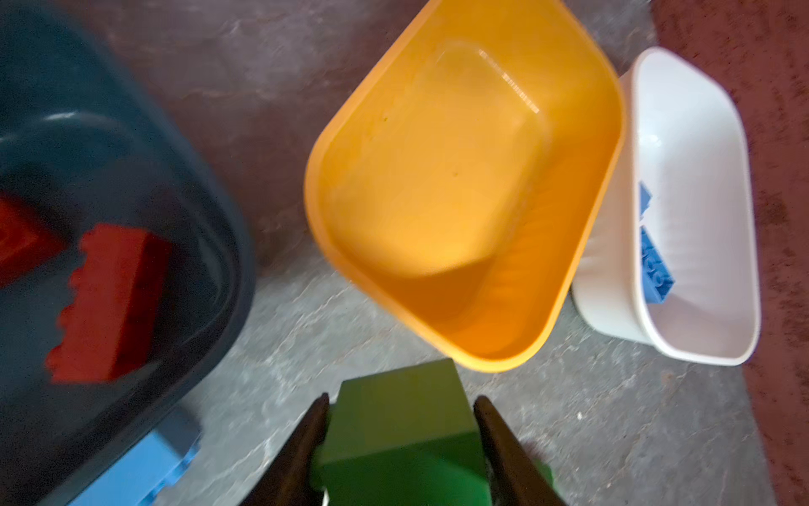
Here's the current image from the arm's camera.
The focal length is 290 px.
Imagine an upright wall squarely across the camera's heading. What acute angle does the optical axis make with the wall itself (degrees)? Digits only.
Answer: 22
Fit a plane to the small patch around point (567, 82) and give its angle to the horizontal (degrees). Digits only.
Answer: 84
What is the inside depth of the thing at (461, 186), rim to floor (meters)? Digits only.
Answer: 0.062
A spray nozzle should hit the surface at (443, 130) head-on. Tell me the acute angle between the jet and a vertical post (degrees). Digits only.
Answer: 1
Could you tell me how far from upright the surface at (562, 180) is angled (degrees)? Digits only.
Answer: 5
